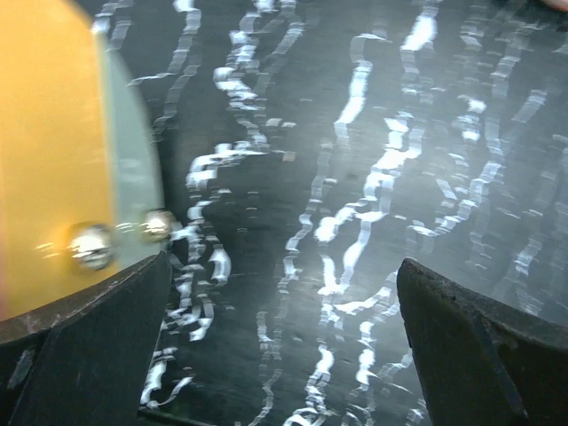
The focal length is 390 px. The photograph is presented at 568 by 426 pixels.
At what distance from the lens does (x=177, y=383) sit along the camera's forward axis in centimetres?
31.4

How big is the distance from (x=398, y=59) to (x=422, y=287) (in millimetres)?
221

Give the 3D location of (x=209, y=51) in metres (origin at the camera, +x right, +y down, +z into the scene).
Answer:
(-0.056, -0.121, 0.289)

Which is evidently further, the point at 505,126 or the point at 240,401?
the point at 240,401

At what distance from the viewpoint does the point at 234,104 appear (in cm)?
29.2

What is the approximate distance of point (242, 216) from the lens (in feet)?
0.983

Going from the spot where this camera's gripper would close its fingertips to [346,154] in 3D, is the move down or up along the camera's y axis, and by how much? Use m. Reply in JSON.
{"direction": "up", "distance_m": 0.064}

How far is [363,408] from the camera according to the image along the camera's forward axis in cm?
31.1

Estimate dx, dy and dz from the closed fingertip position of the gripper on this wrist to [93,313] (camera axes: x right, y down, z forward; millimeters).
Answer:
(-45, 4, -58)

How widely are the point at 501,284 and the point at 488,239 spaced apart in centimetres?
3.8

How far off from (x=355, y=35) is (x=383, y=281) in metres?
0.189

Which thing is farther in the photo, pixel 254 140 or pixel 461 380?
pixel 254 140

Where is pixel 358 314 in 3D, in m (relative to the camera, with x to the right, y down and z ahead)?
(0.059, 0.081, 0.304)

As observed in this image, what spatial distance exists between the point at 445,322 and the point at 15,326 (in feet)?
0.333

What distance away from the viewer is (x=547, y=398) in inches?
2.40

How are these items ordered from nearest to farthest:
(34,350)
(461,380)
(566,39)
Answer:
1. (34,350)
2. (461,380)
3. (566,39)

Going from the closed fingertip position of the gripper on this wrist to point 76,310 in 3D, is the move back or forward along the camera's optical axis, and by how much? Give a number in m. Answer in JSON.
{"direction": "back", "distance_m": 0.060}

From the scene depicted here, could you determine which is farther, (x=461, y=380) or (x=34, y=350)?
(x=461, y=380)

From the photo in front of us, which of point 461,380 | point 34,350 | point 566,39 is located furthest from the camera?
point 566,39

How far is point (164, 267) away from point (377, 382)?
23.5 cm

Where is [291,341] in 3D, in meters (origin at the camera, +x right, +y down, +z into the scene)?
(0.006, 0.103, 0.308)

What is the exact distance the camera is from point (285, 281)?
30.3cm

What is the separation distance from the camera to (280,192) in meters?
0.297

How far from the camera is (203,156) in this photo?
29.6 centimetres

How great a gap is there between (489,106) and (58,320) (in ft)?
1.005

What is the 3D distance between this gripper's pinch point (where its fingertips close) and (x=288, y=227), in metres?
0.151

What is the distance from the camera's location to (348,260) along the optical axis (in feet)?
0.985
